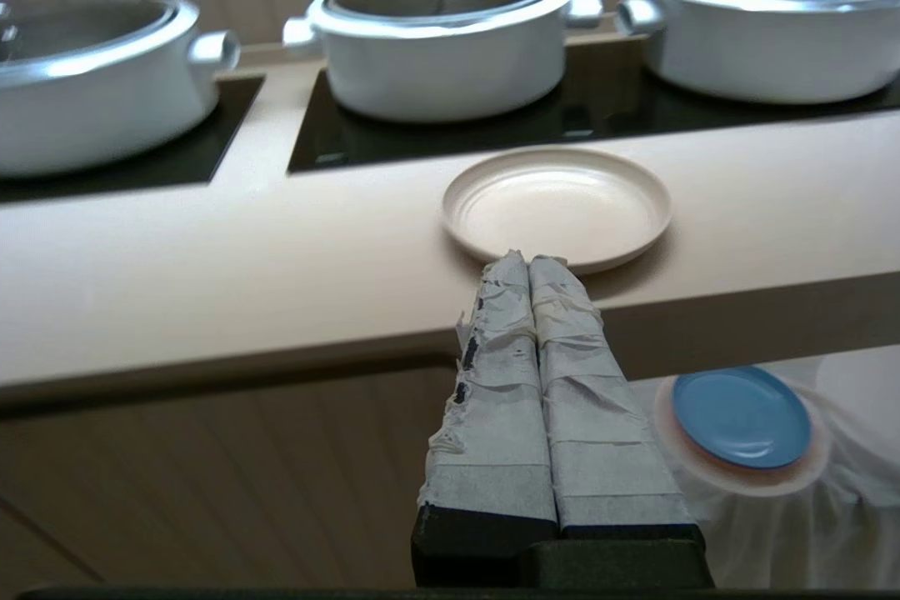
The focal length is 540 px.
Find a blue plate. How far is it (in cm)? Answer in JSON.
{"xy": [738, 409], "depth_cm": 82.4}
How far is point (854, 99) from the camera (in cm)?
66.5
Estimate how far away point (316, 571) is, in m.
0.62
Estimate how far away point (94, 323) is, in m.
0.42
